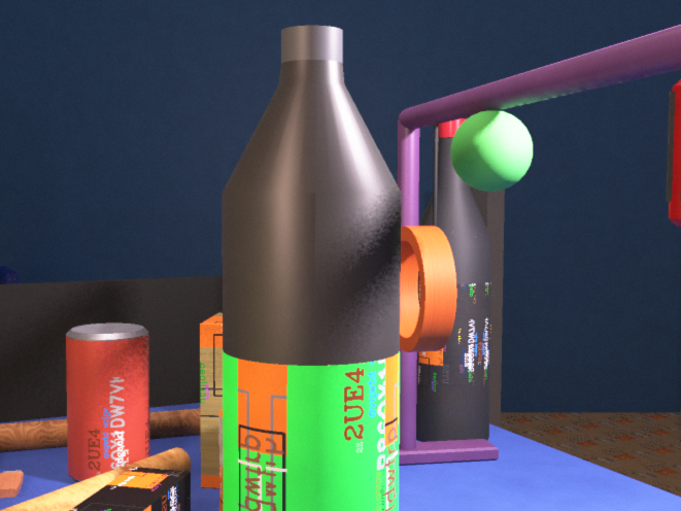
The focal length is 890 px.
Compared with the ball near (491, 150), the bottle near (467, 350) is farther from the lens by 10.2 inches.
Measured point to point, the ball near (491, 150) and point (479, 233) are 10.6 inches apart.
The distance between the lens and the plug near (8, 484) is 26.6 inches.
Point (242, 388) is at a depth of 16.3 inches.
